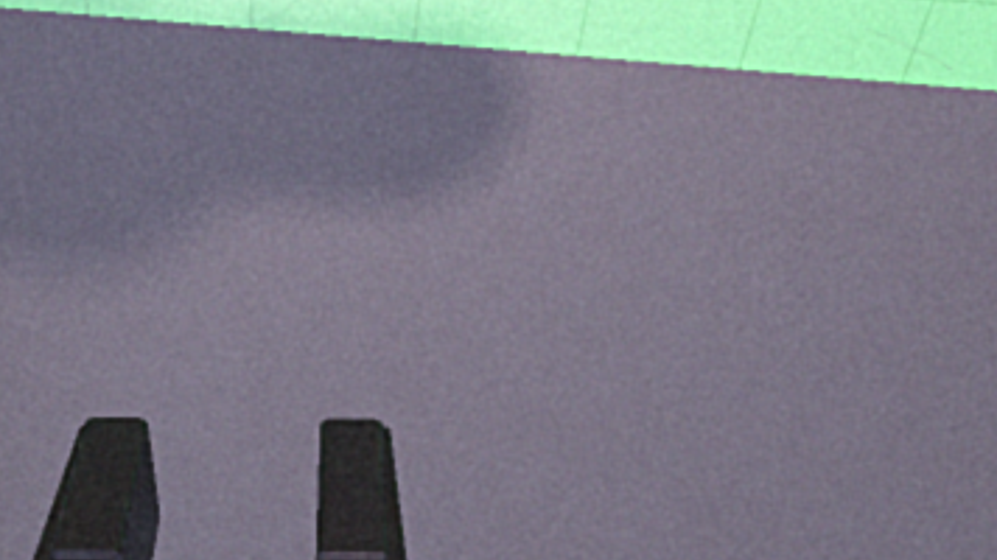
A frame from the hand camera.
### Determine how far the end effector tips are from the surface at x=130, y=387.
15.7 cm.

